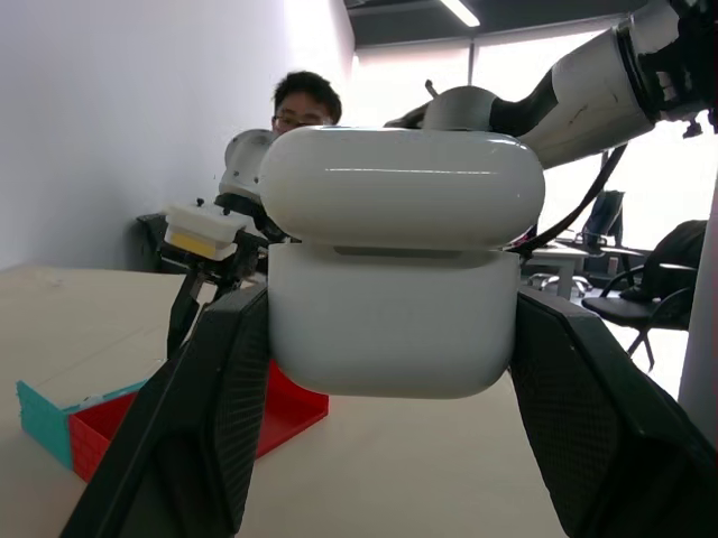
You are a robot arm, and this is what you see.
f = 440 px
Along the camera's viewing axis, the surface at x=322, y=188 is eight centimetres out.
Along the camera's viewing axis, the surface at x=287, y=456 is thirty-one centimetres out.
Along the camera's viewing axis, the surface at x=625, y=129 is twenty-eight centimetres out.
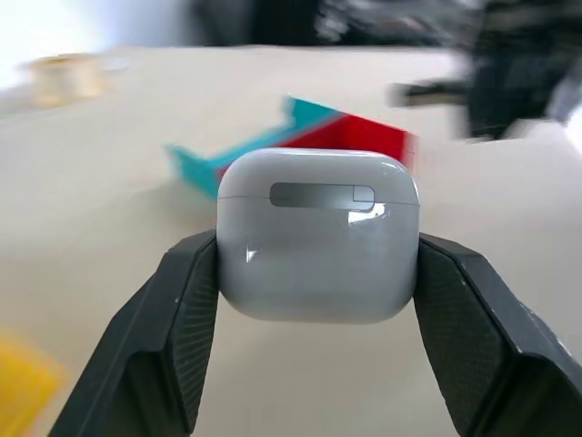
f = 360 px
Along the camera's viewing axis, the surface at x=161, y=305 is six centimetres out.
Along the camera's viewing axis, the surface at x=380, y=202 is nine centimetres out.
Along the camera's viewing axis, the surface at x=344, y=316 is nine centimetres out.
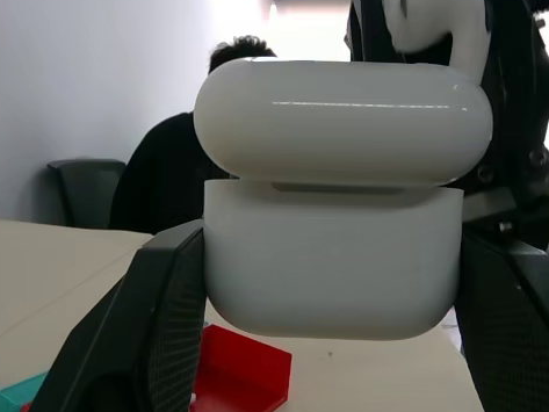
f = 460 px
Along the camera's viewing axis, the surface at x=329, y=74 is seven centimetres out.
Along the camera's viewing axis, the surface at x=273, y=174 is eight centimetres out.
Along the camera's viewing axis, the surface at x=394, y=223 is eight centimetres out.
